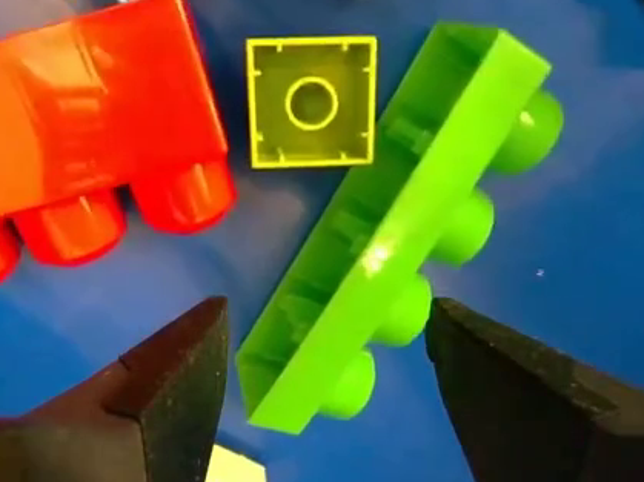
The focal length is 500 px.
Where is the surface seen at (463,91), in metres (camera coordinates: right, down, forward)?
(0.036, -0.038, 0.128)

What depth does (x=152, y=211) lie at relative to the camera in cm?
13.4

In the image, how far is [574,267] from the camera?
190 mm

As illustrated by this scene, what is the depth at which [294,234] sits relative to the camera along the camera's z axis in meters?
0.166

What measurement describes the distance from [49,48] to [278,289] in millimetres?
96

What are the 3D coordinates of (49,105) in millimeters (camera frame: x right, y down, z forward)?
(-65, -33, 113)

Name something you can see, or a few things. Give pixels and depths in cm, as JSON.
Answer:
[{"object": "red block", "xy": [16, 137], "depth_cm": 11.4}, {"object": "yellow block", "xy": [312, 102], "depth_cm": 13.5}, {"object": "green block", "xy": [400, 215], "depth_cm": 13.7}]

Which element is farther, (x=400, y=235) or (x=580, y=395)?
(x=400, y=235)

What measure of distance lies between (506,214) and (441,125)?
6.1 centimetres

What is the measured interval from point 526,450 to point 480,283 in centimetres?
11.8

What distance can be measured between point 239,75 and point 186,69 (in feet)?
0.099

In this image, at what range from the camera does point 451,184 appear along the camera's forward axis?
13.7 cm

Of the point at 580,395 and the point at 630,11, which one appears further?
the point at 630,11

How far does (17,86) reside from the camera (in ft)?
0.362

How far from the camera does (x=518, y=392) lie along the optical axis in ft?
0.244

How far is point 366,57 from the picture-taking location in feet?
0.430

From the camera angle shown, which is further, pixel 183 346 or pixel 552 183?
pixel 552 183

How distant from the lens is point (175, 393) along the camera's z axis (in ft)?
0.224
